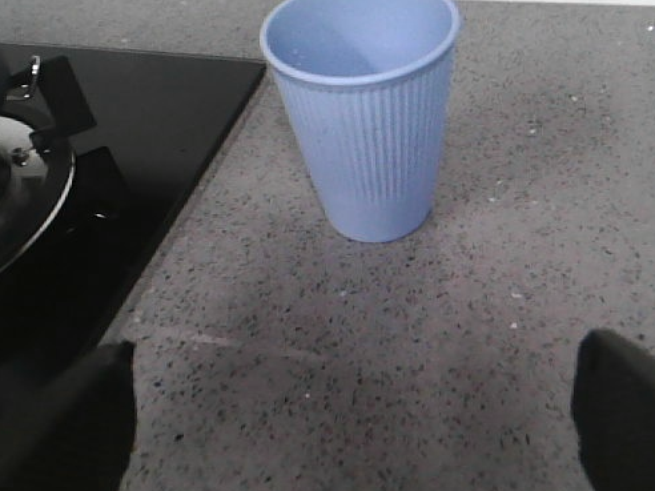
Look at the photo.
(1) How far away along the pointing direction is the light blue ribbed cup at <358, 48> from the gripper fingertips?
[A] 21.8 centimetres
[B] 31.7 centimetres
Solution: [A] 21.8 centimetres
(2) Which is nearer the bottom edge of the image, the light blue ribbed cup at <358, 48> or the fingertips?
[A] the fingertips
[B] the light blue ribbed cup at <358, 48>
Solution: [A] the fingertips
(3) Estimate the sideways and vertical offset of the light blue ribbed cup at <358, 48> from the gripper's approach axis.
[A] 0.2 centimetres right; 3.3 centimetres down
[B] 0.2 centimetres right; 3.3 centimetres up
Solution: [B] 0.2 centimetres right; 3.3 centimetres up
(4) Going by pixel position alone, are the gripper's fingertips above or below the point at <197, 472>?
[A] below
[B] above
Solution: [B] above
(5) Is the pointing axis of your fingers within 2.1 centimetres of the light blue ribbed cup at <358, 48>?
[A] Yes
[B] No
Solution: [B] No
